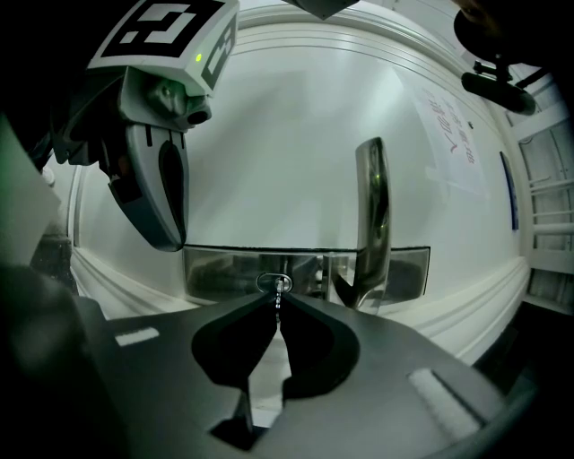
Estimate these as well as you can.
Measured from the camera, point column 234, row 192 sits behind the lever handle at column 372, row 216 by 7.8cm.
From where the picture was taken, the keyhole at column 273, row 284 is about 14.0cm away.
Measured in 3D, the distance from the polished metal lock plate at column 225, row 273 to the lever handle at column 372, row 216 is 15.9cm.
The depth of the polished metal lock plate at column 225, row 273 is 14.8cm.
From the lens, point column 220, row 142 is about 16.5cm away.
